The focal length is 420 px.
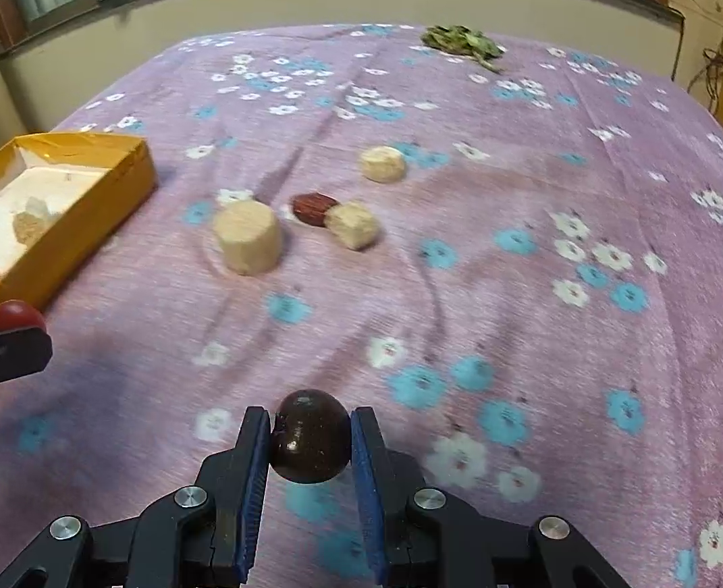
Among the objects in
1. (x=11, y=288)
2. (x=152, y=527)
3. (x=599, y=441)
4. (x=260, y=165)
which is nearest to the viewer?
(x=152, y=527)

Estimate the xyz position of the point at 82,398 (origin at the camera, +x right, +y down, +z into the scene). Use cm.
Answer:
(-13.7, 5.2, 16.8)

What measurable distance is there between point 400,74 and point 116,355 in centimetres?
39.3

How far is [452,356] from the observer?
182 millimetres

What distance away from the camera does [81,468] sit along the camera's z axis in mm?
144

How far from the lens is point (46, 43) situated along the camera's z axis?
1.148 metres

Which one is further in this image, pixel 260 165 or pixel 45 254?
pixel 260 165

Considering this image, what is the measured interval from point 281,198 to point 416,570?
0.236 m

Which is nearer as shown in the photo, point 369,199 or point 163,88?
point 369,199

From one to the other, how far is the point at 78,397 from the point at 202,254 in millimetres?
108

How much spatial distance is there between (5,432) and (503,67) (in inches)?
23.06

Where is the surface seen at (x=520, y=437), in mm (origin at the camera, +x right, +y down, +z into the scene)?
(67, 58, 156)

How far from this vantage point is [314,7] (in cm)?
105.5

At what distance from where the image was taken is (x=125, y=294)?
21.4 cm

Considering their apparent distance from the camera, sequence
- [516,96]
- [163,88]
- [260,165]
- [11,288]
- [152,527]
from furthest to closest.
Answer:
[163,88], [516,96], [260,165], [11,288], [152,527]

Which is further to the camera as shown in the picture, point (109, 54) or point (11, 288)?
point (109, 54)

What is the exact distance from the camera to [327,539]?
132 millimetres

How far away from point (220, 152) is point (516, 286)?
0.241 metres

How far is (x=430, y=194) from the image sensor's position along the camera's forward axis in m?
0.257

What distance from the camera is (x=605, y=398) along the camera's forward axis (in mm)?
164

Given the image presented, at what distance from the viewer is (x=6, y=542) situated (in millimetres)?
112

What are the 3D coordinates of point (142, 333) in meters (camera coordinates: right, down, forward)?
(-0.114, 0.020, 0.195)

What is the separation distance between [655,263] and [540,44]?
47.7 cm
